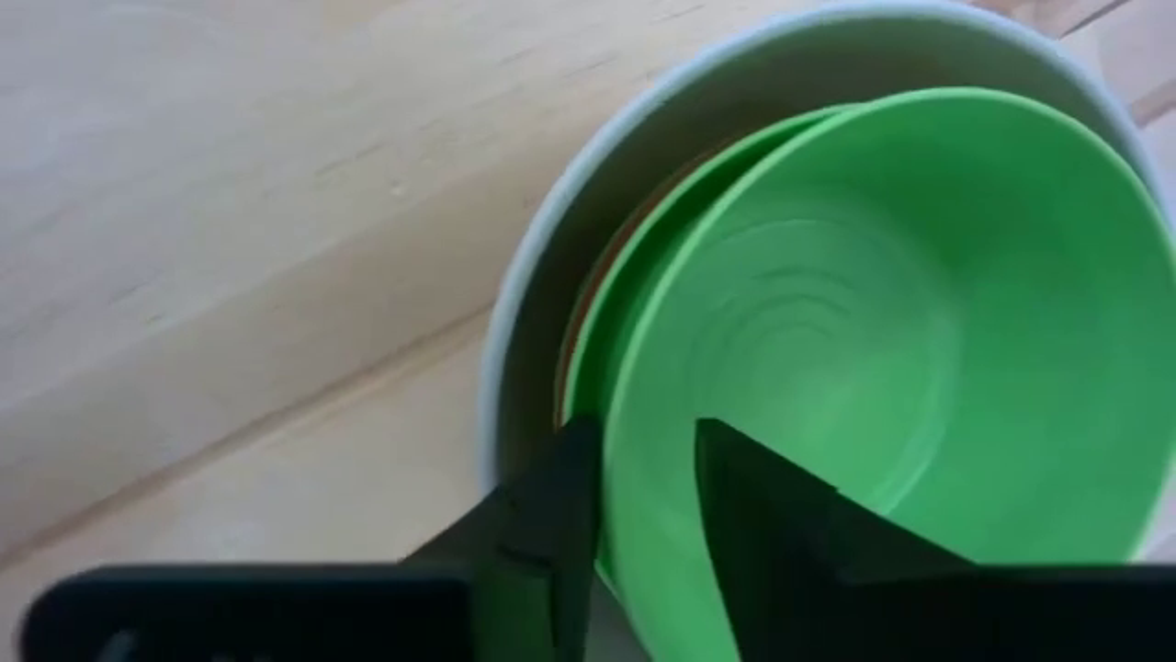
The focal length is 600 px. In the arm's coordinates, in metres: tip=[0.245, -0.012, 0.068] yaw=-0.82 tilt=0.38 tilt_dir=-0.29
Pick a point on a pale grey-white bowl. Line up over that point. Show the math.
Pale grey-white bowl: pixel (520, 315)
Spot straight below the gripper: (554, 368)
Gap right in the picture ≈ -0.010 m
Gap up in the picture ≈ 0.017 m
Picture right, in the arm's axes = (cos(yaw), sin(yaw)) = (cos(-0.82), sin(-0.82)) = (0.682, -0.731)
Picture up, in the arm's axes = (-sin(yaw), cos(yaw)) = (0.731, 0.682)
Move = gap right · picture right + gap up · picture up = -0.010 · (0.682, -0.731) + 0.017 · (0.731, 0.682) = (0.006, 0.019) m
Goal = tip + move = (0.245, -0.012) + (0.006, 0.019) = (0.251, 0.007) m
Length of the move = √(0.006² + 0.019²) = 0.01992 m
Lined up to begin with (within 0.02 m)? 0.01992 < 0.02, so yes
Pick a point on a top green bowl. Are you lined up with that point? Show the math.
Top green bowl: pixel (882, 331)
Spot straight below the gripper: (554, 368)
Gap right in the picture ≈ 0.080 m
Gap up in the picture ≈ 0.012 m
Picture right, in the arm's axes = (cos(yaw), sin(yaw)) = (cos(-0.82), sin(-0.82)) = (0.682, -0.731)
Picture up, in the arm's axes = (-sin(yaw), cos(yaw)) = (0.731, 0.682)
Move = gap right · picture right + gap up · picture up = 0.080 · (0.682, -0.731) + 0.012 · (0.731, 0.682) = (0.063, -0.050) m
Goal = tip + move = (0.245, -0.012) + (0.063, -0.050) = (0.308, -0.062) m
Length of the move = √(0.063² + (-0.050)²) = 0.080 m
Lined up (within 0.02 m)? 0.080 ≥ 0.02, so no
